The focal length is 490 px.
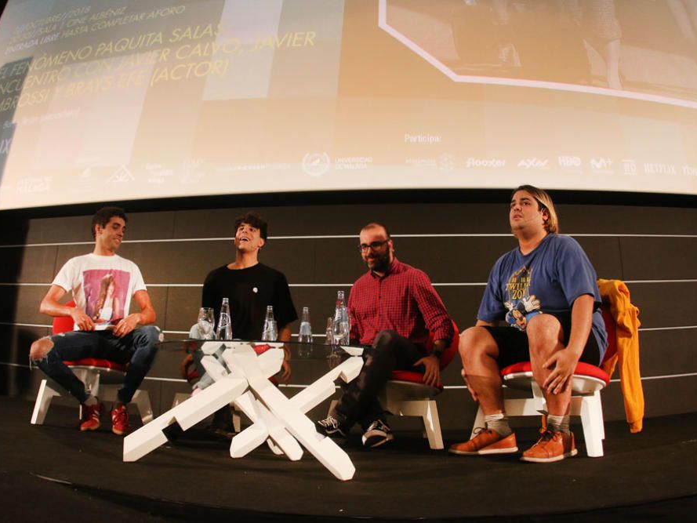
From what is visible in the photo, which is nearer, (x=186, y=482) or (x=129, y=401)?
(x=186, y=482)

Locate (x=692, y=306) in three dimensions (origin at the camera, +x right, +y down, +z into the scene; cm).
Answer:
(225, 29, 328)

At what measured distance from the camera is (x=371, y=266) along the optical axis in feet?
7.61

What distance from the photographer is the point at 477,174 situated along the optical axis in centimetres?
296

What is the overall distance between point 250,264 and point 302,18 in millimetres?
1783

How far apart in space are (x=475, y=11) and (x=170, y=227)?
249cm

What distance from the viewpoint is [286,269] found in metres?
3.24

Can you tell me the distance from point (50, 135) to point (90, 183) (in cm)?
59

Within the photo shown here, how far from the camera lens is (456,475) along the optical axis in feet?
5.07

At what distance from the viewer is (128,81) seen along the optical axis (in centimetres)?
340

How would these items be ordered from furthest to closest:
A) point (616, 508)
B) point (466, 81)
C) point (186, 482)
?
point (466, 81) > point (186, 482) > point (616, 508)

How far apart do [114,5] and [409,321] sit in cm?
328

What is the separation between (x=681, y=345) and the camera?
10.6 feet

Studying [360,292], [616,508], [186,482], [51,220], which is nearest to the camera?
[616,508]

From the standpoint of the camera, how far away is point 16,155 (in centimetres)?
354

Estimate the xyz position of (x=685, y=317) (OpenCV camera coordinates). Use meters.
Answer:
(2.18, 0.36, 3.25)

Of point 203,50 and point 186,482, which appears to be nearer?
point 186,482

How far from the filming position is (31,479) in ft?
4.44

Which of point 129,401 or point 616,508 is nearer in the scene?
point 616,508

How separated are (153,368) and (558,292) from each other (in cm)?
260

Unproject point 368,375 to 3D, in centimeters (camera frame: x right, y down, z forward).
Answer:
(8, 45, 194)

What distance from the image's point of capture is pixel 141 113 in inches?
130

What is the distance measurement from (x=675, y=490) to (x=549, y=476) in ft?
1.03
